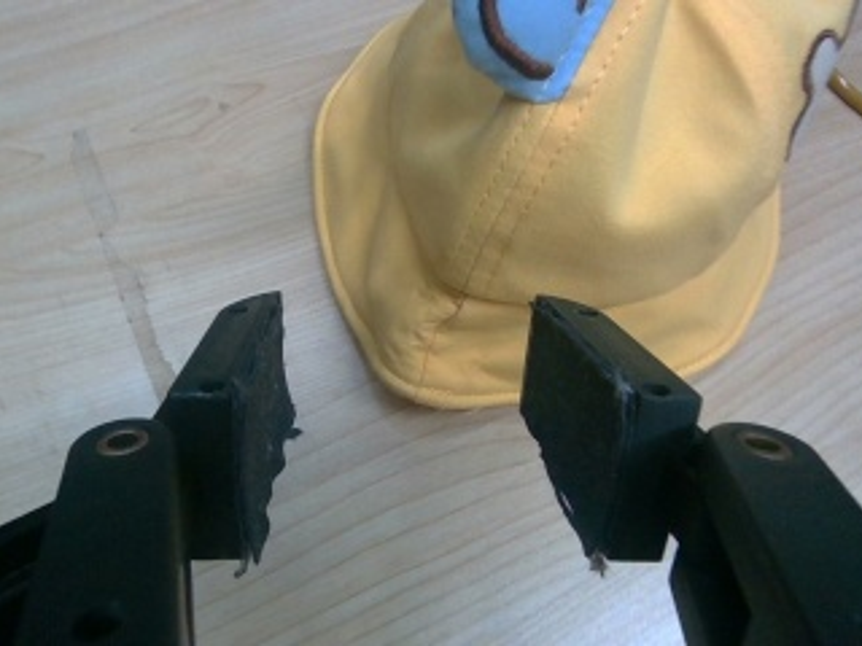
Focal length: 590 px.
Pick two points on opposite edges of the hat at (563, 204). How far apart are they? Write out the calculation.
Actual size ≈ 18.4 cm
Endpoints: (316, 204), (779, 204)
Size in pixels = 779 − 316 = 463 px
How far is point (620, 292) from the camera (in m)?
0.167
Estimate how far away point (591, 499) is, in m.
0.082
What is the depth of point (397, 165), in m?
0.184
